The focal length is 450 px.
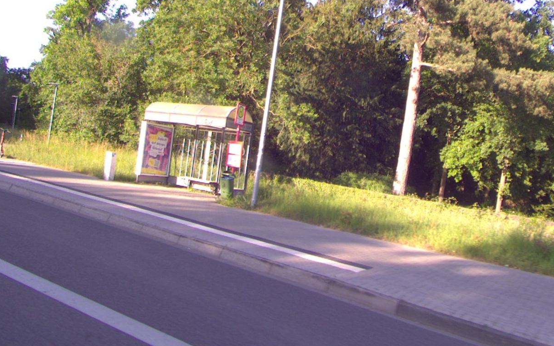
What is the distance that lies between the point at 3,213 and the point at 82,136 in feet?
78.5

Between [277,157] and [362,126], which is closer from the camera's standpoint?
[362,126]

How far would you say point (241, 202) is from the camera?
538 inches

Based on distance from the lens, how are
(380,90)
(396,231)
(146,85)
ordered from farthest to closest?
(380,90)
(146,85)
(396,231)

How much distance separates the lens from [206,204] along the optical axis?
13.3m

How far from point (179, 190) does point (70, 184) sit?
13.8 ft

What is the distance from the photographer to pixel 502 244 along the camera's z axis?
9.43 meters

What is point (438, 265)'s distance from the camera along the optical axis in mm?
8061

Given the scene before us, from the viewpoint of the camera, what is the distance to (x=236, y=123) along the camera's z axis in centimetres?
1352

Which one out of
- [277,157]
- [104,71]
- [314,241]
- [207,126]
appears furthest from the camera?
[277,157]

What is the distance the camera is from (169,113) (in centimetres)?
1584

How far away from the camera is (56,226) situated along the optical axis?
26.4ft

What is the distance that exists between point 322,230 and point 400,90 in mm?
34732

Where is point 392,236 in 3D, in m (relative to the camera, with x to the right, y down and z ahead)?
(2.75, 1.44, 10.52)

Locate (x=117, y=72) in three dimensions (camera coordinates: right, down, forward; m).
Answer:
(-10.12, -6.22, 29.84)

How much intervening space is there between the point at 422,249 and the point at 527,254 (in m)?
2.15

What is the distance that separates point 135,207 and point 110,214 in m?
1.23

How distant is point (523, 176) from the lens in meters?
43.9

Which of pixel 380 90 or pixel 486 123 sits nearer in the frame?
pixel 486 123

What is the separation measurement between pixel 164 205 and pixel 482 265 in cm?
760

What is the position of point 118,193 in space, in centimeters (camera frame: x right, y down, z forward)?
(-445, 54, 1320)

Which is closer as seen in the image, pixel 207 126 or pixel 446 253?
pixel 446 253

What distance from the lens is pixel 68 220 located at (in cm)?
879
